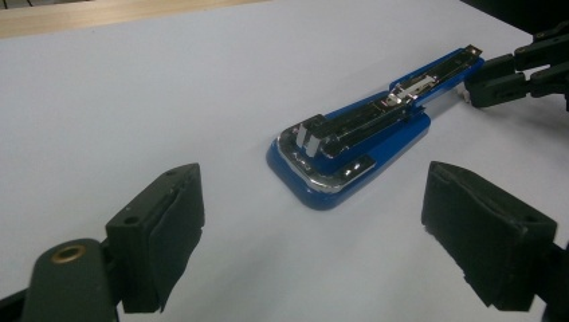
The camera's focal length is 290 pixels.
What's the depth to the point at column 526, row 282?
2.6 in.

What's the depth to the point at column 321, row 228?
6.5 in.

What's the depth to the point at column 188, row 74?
9.3 in.

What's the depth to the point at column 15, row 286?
4.9 in.

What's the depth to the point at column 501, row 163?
9.0 in.

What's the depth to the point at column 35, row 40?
9.1 in.

